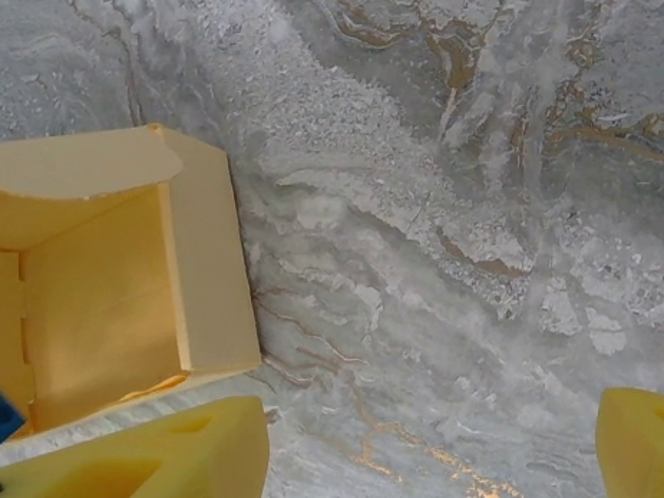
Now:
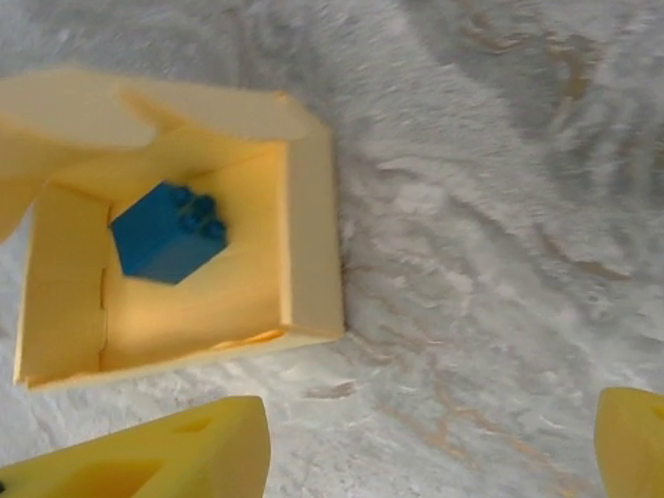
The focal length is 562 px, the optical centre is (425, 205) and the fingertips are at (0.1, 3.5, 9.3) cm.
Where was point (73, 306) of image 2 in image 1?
out of view
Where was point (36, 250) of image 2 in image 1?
out of view
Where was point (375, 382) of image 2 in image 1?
[297, 406]
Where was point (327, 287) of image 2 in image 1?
[235, 318]
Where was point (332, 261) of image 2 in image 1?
[240, 289]
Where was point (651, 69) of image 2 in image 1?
[533, 49]
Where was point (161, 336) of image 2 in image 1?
[83, 384]
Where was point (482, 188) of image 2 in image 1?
[379, 195]
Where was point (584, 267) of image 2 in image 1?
[486, 267]
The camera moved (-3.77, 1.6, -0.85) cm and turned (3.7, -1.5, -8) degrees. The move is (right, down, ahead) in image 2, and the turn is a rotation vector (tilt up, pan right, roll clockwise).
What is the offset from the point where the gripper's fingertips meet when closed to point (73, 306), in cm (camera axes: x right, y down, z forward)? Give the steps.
Match in image 1: out of view, so can't triangulate
Depth ~ 28.4 cm
Right of the camera ~ -18.0 cm
Down from the camera ~ 5.1 cm
Offset = (right, down, depth) - fingertips = (-18.0, 5.1, 28.4) - (0.1, 3.5, 9.3) = (-18.1, 1.6, 19.1) cm
Between the fingers? no
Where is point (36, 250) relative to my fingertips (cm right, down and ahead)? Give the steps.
Match in image 1: out of view, so can't triangulate
Depth ~ 27.3 cm
Right of the camera ~ -19.1 cm
Down from the camera ~ 2.2 cm
Offset = (right, down, depth) - fingertips = (-19.1, 2.2, 27.3) - (0.1, 3.5, 9.3) = (-19.2, -1.3, 18.0) cm
Between the fingers? no
